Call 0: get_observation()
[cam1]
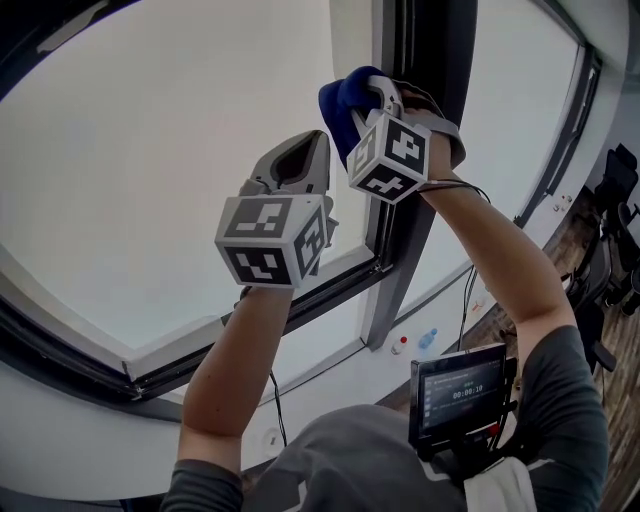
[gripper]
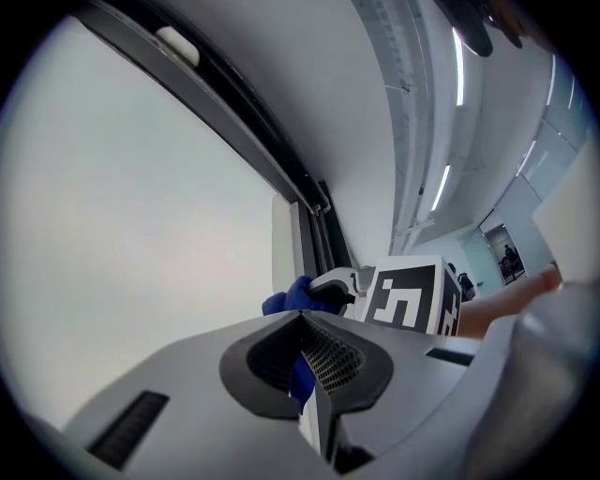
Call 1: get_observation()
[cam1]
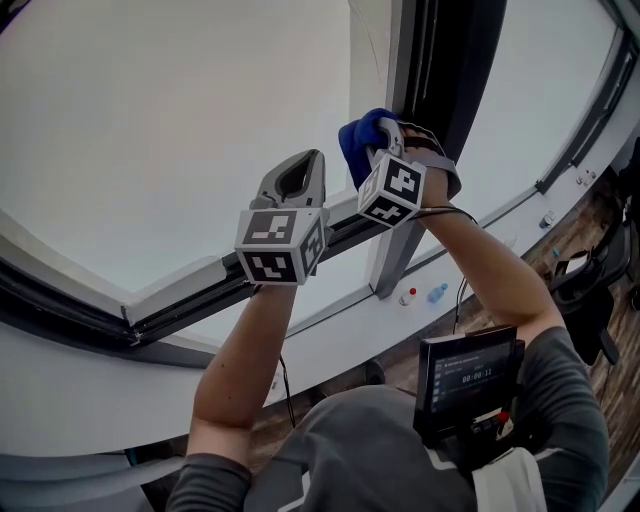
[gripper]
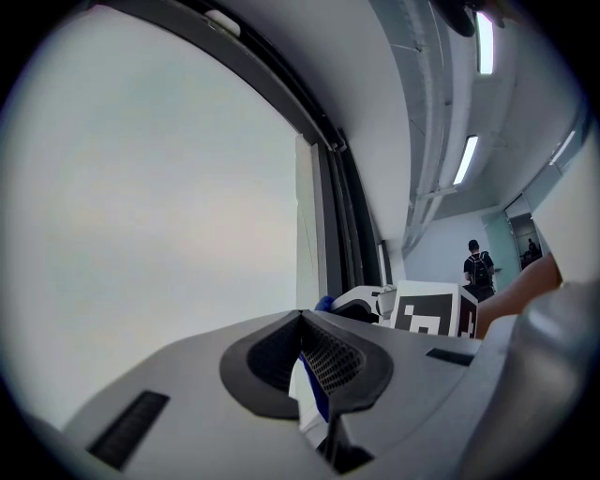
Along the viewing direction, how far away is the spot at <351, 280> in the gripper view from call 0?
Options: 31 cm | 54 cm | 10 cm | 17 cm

17 cm

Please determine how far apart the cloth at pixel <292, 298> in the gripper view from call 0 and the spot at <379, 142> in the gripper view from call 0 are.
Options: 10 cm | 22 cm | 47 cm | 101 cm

47 cm

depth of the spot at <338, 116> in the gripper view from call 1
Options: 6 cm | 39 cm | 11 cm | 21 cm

39 cm

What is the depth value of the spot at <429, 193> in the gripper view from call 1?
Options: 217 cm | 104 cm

104 cm

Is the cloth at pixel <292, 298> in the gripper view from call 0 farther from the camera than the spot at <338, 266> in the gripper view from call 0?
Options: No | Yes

No

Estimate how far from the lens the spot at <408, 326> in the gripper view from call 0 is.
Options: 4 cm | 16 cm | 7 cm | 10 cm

7 cm

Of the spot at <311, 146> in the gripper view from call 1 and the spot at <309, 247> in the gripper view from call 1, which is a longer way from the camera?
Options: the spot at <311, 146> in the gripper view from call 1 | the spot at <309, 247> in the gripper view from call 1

the spot at <311, 146> in the gripper view from call 1

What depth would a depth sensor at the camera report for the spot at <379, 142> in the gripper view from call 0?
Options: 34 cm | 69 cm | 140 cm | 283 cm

34 cm

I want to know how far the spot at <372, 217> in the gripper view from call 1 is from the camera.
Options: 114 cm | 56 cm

114 cm

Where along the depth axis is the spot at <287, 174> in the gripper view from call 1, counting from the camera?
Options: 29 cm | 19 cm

29 cm

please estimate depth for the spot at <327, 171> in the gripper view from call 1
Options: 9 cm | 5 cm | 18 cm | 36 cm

36 cm

